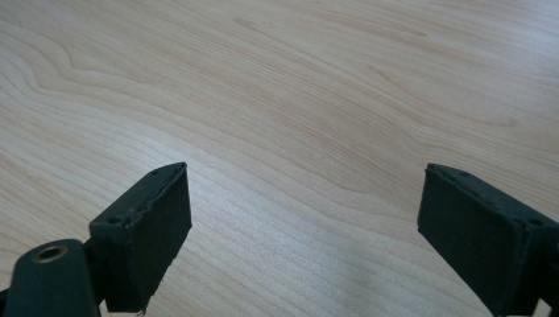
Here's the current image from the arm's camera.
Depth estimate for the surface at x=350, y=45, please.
Around 21.9 centimetres.
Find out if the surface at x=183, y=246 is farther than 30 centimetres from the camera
No.
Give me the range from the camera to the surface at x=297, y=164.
Around 16.5 centimetres.
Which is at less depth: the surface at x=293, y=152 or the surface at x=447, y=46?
The surface at x=293, y=152.
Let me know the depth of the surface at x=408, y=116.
Around 18.3 centimetres.
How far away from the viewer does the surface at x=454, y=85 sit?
Around 19.7 centimetres.
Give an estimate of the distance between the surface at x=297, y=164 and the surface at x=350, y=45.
Around 11.4 centimetres.
